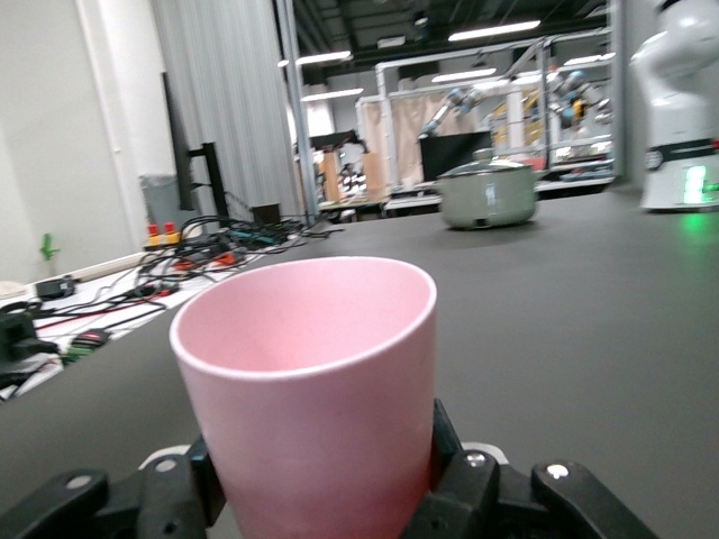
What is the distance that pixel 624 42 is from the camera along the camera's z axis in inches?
57.55

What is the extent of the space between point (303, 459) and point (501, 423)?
0.202 meters

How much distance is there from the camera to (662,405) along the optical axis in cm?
25.5

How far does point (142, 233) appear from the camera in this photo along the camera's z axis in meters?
2.465

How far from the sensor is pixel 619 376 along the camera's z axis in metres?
0.293

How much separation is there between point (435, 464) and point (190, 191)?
1186mm

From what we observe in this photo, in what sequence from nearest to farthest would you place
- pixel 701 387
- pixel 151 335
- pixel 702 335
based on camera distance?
pixel 701 387, pixel 702 335, pixel 151 335

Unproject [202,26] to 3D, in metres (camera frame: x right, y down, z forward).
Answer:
(-1.003, -1.551, 2.698)

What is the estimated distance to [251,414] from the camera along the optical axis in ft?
0.277

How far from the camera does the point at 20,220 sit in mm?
2440

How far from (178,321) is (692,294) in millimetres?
494

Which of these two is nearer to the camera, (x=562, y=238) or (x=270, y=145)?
(x=562, y=238)

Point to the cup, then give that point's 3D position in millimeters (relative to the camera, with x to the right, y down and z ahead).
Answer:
[310, 382], at (-10, 20, 80)

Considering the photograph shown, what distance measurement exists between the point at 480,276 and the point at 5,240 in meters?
2.714

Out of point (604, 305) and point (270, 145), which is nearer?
point (604, 305)

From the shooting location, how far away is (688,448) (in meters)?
0.217

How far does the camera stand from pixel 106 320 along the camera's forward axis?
0.667 m

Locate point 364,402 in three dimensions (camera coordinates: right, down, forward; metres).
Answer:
(0.000, 0.025, 0.086)
